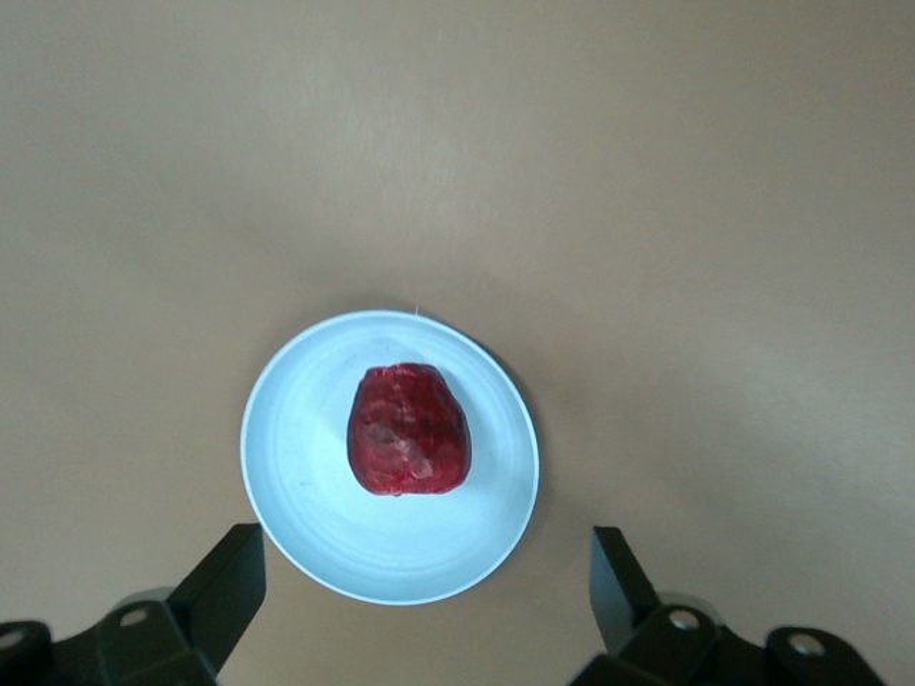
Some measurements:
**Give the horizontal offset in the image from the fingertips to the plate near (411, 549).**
0.025 meters to the left

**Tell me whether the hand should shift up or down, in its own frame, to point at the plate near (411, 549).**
down

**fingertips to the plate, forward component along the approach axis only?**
roughly 0.209 meters

